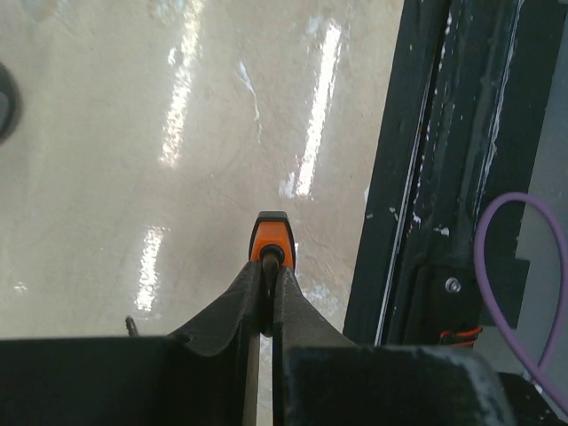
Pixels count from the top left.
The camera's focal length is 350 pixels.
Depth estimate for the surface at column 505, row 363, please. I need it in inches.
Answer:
12.7 inches.
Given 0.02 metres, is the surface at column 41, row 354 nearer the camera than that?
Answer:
No.
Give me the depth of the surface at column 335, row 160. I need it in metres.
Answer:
0.286 metres.
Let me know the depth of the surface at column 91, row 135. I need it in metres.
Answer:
0.250 metres.
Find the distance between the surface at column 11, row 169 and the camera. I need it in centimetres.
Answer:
24.2 centimetres.
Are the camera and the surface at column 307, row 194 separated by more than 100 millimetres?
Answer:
Yes.
